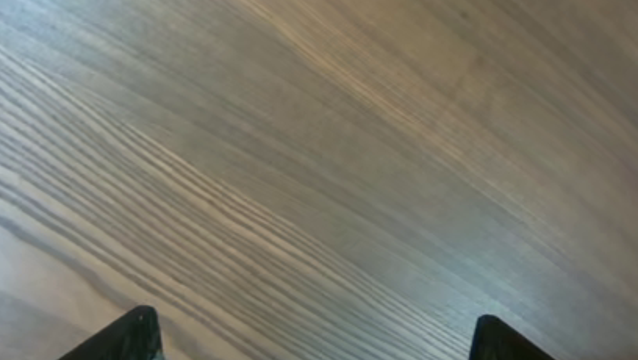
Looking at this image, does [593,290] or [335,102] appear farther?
[593,290]

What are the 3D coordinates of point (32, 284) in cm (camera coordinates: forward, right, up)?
(38.0, -21.3, -7.7)

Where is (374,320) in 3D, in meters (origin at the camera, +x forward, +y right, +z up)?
(0.468, 0.051, -0.127)

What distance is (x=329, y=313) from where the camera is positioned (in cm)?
45.4

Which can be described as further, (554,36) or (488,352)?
(554,36)

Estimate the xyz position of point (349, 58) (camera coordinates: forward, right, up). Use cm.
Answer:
(42.4, 2.6, 10.2)

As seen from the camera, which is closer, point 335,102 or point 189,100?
point 189,100

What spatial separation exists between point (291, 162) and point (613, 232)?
0.361 m

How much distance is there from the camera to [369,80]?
0.432 metres

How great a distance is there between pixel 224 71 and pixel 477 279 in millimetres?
307

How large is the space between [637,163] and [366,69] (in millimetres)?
323

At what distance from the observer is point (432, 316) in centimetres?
48.5

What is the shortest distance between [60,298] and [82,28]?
0.202 m

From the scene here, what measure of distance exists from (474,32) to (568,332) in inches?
12.98

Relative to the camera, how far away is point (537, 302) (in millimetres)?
519

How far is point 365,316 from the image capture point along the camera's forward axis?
0.465m

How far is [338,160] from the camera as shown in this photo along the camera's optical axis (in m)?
0.435

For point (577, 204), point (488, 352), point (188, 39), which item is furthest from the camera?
point (577, 204)

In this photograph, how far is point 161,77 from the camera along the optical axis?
384 millimetres

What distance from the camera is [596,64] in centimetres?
49.8

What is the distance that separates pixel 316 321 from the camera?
1.481 feet

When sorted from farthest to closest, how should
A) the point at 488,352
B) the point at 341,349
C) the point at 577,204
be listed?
the point at 577,204, the point at 341,349, the point at 488,352

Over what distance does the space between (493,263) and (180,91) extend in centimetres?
33.2
